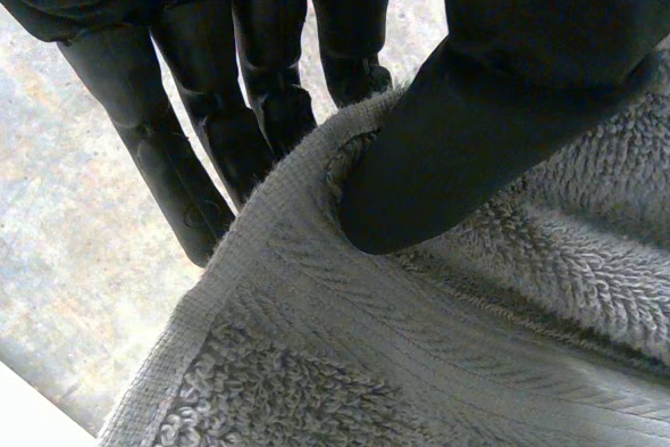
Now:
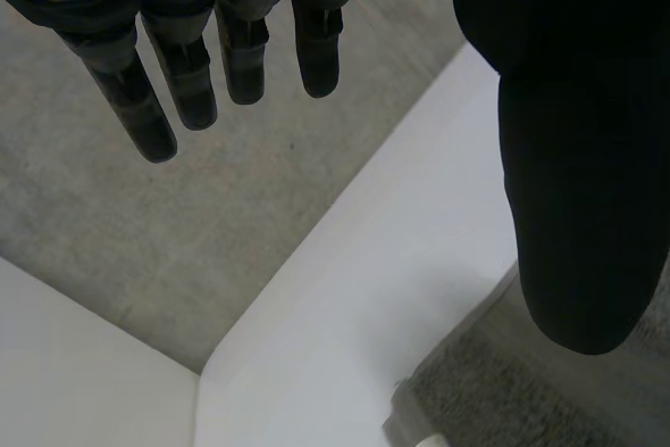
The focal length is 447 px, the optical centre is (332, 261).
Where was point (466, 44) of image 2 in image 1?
hidden
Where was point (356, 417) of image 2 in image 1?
out of view
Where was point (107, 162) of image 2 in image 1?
[87, 235]
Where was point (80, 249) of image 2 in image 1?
[36, 318]
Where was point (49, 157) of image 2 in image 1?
[28, 222]
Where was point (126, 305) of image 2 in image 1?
[71, 383]
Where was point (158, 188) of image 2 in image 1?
[134, 268]
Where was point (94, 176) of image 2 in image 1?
[71, 247]
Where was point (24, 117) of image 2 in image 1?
[13, 180]
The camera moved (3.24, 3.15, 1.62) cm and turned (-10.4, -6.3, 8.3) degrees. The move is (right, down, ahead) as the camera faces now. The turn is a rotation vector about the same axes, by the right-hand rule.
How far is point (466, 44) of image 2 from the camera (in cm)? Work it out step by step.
Match in image 1: hidden, so can't triangulate
Depth ~ 64.6 cm
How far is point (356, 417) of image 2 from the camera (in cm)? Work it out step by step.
Match in image 1: out of view, so can't triangulate
Depth ~ 31.6 cm
